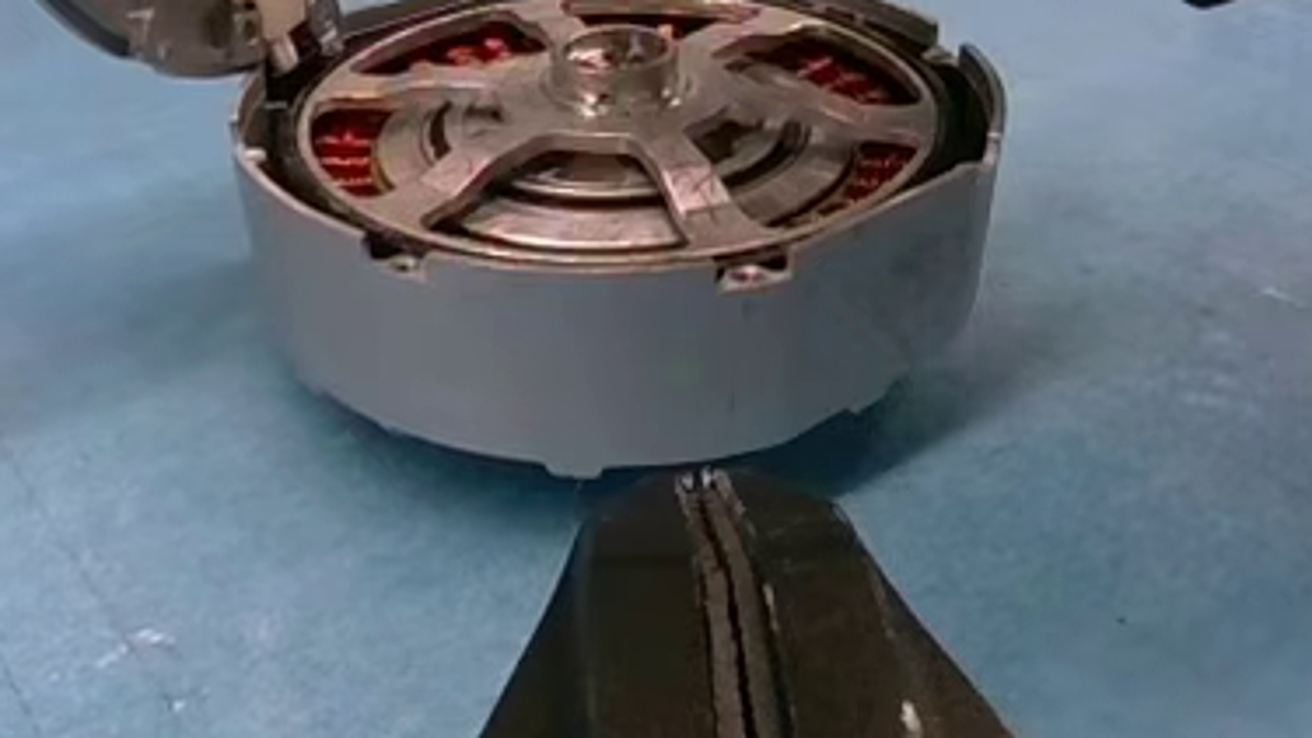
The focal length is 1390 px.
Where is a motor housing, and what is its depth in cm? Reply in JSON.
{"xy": [614, 271], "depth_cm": 13.7}
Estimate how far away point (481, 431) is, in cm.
14.9
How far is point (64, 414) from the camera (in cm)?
17.7
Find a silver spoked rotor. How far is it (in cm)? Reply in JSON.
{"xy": [628, 113], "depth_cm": 16.6}
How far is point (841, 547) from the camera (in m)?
0.081
